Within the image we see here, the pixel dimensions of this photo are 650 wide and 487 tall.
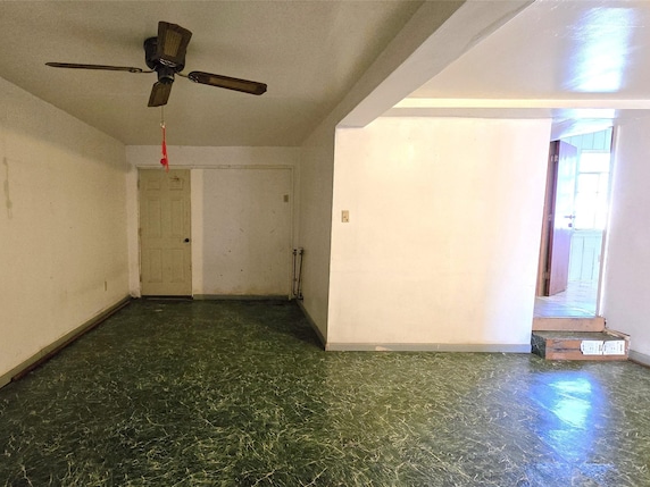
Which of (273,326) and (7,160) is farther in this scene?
(273,326)

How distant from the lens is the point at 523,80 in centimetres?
252

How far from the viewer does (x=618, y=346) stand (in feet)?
11.4

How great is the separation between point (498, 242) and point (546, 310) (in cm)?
130

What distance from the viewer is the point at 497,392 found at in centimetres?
277

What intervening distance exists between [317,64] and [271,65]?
0.32 meters

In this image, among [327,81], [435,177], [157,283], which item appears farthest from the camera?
[157,283]

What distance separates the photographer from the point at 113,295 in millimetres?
4618

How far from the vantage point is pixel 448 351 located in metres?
3.57

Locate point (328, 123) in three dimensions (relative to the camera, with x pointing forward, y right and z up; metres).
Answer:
(3.51, 0.04, 1.24)

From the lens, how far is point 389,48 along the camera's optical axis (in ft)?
6.40

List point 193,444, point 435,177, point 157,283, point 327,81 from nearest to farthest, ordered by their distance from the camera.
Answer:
point 193,444 → point 327,81 → point 435,177 → point 157,283

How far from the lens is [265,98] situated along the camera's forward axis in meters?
2.97

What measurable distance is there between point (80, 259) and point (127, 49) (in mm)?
2606

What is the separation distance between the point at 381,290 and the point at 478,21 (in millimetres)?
2511

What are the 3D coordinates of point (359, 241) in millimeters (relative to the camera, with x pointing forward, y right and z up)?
(3440, 350, 24)

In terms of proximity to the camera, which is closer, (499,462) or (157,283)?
(499,462)

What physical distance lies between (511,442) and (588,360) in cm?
201

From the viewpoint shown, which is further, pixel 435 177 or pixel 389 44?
pixel 435 177

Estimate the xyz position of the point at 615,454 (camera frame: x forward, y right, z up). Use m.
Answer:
(2.04, 1.73, -1.26)

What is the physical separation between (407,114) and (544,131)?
1.42m

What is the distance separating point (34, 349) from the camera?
2.97 metres

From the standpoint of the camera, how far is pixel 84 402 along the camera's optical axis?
2436mm
